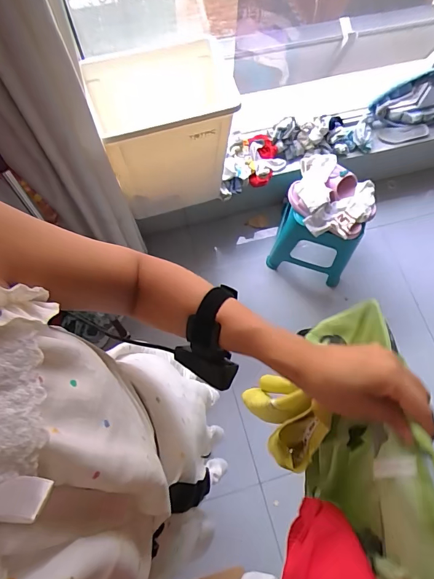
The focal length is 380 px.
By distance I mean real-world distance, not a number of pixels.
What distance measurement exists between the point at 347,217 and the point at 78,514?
1143 millimetres

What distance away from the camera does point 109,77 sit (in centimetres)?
108.4

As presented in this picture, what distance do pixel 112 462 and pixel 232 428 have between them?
1172 millimetres

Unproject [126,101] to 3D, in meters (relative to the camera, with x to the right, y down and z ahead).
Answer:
(-0.259, -0.543, 1.097)

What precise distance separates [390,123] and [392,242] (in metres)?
0.47

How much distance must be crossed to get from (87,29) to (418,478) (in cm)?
127.2

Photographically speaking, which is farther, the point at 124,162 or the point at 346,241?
the point at 346,241

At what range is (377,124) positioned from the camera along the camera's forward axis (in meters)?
1.49

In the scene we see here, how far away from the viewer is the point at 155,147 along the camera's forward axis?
100.6 centimetres

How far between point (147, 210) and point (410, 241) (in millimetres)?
1102

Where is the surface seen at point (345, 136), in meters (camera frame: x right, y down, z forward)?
(0.476, -0.569, 1.413)

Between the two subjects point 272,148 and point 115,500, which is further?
point 272,148

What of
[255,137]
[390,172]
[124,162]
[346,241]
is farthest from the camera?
[390,172]

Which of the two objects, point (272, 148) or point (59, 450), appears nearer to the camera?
point (59, 450)

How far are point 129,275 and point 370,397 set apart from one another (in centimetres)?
25.2

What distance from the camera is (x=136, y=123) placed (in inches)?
43.63

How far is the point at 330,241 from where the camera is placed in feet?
4.15

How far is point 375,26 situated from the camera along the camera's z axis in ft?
5.40

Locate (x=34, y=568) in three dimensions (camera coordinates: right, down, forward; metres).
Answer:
(-0.107, 0.164, 0.223)

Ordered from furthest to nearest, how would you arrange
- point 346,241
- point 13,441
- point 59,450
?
1. point 346,241
2. point 59,450
3. point 13,441

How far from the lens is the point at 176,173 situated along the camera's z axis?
115.0cm

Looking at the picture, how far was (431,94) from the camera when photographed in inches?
57.14

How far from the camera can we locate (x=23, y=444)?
0.690ft
